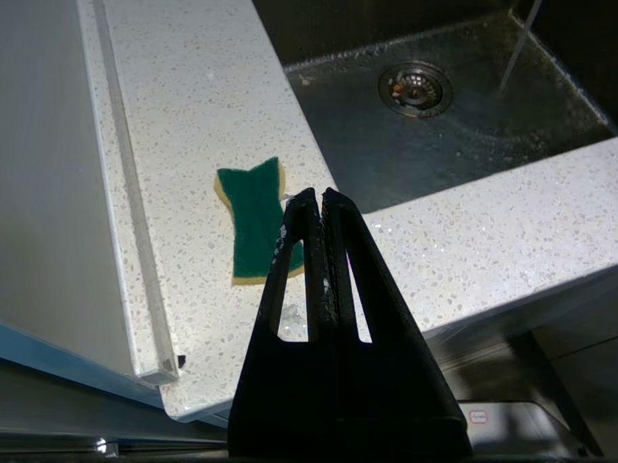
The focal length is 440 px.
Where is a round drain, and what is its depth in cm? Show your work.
Position in the image: (414, 86)
Endpoints: (378, 89), (452, 89)
Size in pixels = 452 − 378 = 74 px
True size ≈ 11.7 cm
Distance from the camera = focal length × true size ÷ size in pixels = 440 × 11.7 ÷ 74 = 69.6 cm
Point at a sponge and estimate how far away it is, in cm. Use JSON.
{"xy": [249, 190], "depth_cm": 35.1}
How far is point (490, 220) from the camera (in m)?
0.34
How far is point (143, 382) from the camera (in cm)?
27.8
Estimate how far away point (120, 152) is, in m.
0.36
